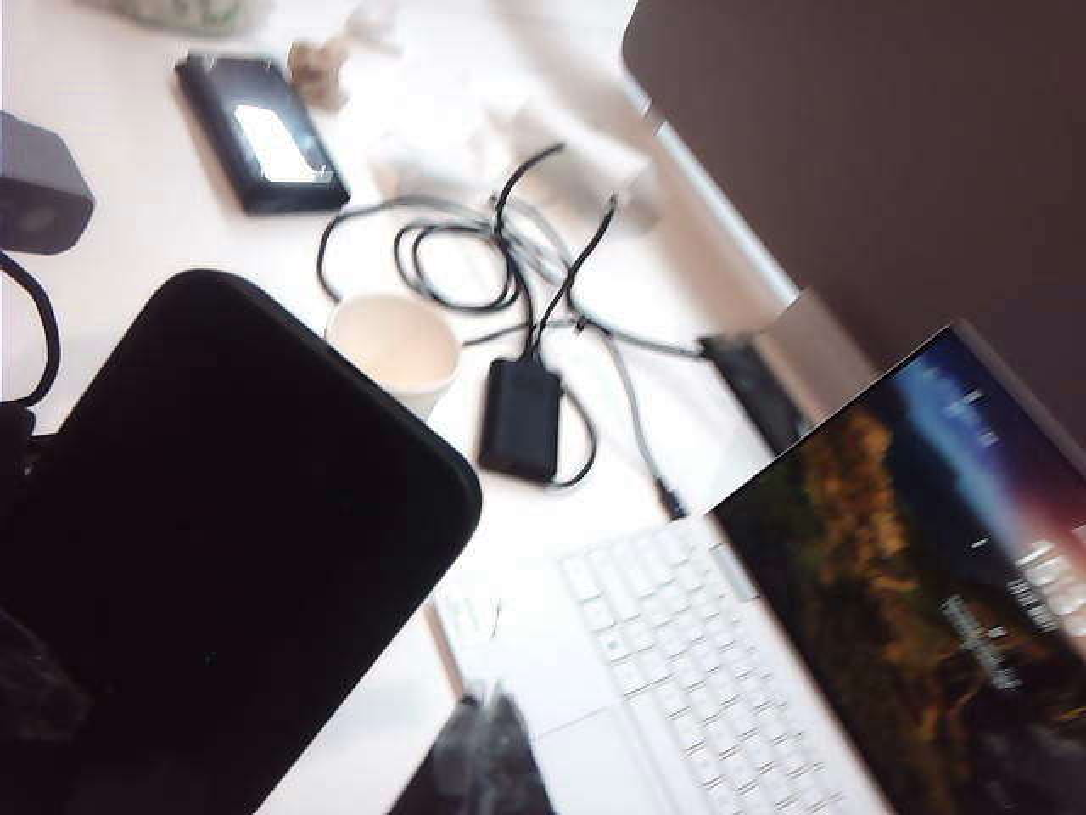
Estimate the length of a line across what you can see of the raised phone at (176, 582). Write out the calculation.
Physical span ≈ 8.2 cm
Edges: (33, 469), (336, 707)
Span in the image = √((336 - 33)² + (707 - 469)²) = 385 px
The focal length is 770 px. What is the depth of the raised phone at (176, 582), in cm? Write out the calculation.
Depth = focal length × physical span / span in the image = 770 × 8.2 / 385 = 16.4 cm
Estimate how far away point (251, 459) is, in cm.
15.6
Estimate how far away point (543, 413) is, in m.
0.526
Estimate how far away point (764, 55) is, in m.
0.726
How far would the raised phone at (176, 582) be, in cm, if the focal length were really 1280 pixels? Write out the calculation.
Depth = focal length × physical span / span in the image = 1280 × 8.2 / 385 = 27.3 cm
